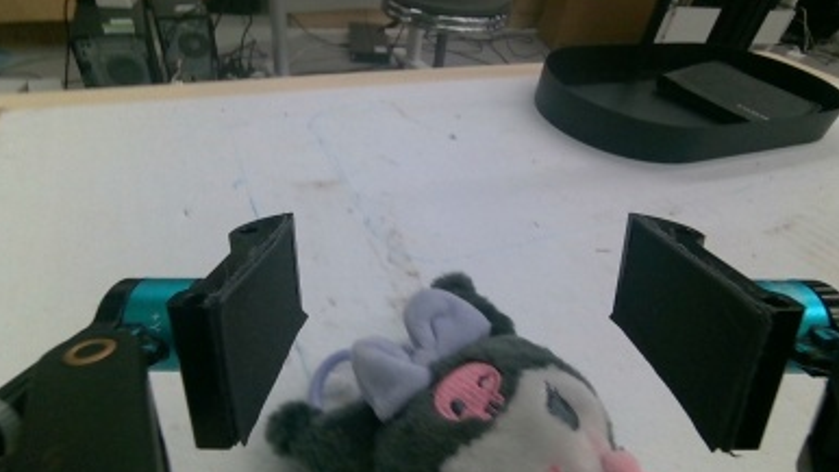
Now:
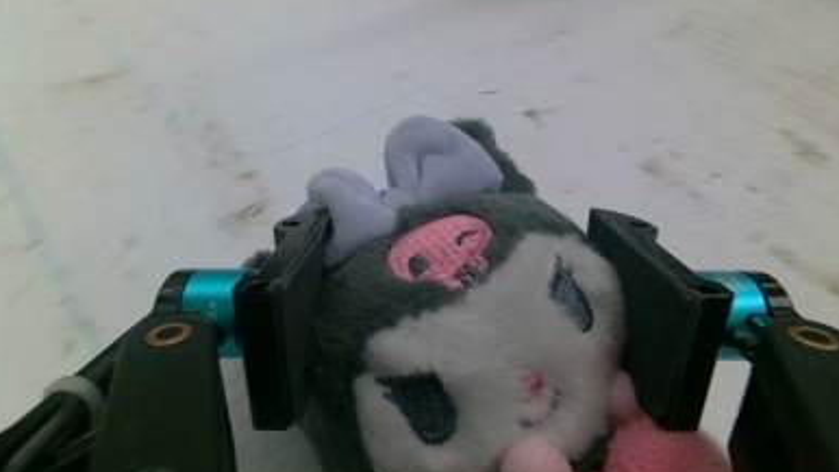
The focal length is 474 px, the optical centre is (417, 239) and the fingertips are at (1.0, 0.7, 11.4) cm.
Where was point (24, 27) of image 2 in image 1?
[284, 140]
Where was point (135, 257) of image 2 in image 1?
[333, 313]
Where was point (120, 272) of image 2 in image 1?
[323, 320]
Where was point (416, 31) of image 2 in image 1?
[549, 190]
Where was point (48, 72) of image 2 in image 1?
[295, 174]
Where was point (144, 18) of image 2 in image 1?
[357, 145]
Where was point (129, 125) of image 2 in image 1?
[340, 220]
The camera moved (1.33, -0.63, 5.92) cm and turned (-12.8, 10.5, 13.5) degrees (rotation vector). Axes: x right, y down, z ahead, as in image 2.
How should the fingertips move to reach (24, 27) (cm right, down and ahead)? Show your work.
In image 1: (284, 140)
Lens distortion: small
With the camera's turn undone = (284, 140) rotated by (12.8, -10.5, -13.5) degrees = (134, 61)
Disparity in x = 134 − 24 = 110 px
Pixels from centre = 134 − 417 = -283 px
Depth = (focal length × move right − pixels from centre × move ahead) / disparity = (474 × 1.33 − (-283) × 5.92) / 110 = (630.42 − (-1675.36)) / 110 = 2305.78 / 110 = 21.0 cm
Right of the camera ≈ -17.6 cm
Down from the camera ≈ -9.5 cm
From the fingertips = (right, down, depth) − fingertips = (-17.6, -9.5, 21.0) − (1.0, 0.7, 11.4) = (-18.6, -10.2, 9.6) cm
If I closed now, would that point be between the fingertips? no
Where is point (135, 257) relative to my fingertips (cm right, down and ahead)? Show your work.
In image 1: (333, 313)
Lens distortion: small
With the camera's turn undone = (333, 313) rotated by (12.8, -10.5, -13.5) degrees = (250, 237)
Disparity in x = 250 − 135 = 115 px
Pixels from centre = 250 − 417 = -167 px
Depth = (focal length × move right − pixels from centre × move ahead) / disparity = (474 × 1.33 − (-167) × 5.92) / 115 = (630.42 − (-988.64)) / 115 = 1619.06 / 115 = 14.1 cm
Right of the camera = (x − centre x) × depth / focal length = (135 − 417) × 14.1 / 474 = -8.4 cm
Down from the camera = (y − centre y) × depth / focal length = (257 − 239) × 14.1 / 474 = 0.5 cm
From the fingertips = (right, down, depth) − fingertips = (-8.4, 0.5, 14.1) − (1.0, 0.7, 11.4) = (-9.4, -0.2, 2.7) cm
If I closed now, would that point be between the fingertips? no
